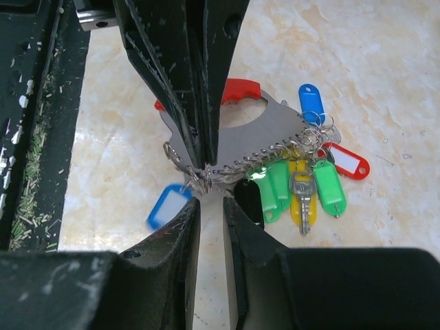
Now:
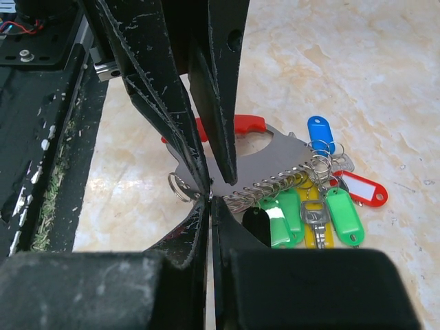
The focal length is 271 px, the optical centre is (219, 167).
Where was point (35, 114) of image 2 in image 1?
[8, 65]
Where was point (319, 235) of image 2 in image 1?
[304, 205]
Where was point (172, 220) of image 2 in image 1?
[163, 186]
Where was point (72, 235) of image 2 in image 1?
[61, 198]
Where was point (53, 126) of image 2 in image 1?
[30, 80]
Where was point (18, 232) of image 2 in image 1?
[3, 194]
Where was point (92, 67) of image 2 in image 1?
[71, 12]
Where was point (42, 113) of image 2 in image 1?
[16, 64]
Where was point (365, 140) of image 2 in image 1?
[354, 112]
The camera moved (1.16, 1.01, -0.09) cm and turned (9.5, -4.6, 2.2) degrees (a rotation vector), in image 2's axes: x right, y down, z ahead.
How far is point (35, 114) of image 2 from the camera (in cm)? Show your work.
Match in image 1: (8, 65)
Lens distortion: small
With the camera's turn undone = (8, 65) rotated by (-9.5, 4.6, -2.2) degrees = (46, 125)
Shift in x = 46 - 35 = 11 px
Pixels from centre = 46 - 219 = -173 px
Depth = (focal length * move right - pixels from centre * move ahead) / shift = (271 * 1.16 - (-173) * (-0.09)) / 11 = (314.36 - 15.57) / 11 = 298.79 / 11 = 27.2 cm
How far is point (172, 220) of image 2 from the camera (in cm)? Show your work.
Match in image 1: (163, 186)
Lens distortion: small
With the camera's turn undone = (163, 186) rotated by (-9.5, 4.6, -2.2) degrees = (186, 233)
Shift in x = 186 - 172 = 14 px
Pixels from centre = 186 - 219 = -33 px
Depth = (focal length * move right - pixels from centre * move ahead) / shift = (271 * 1.16 - (-33) * (-0.09)) / 14 = (314.36 - 2.97) / 14 = 311.39 / 14 = 22.2 cm
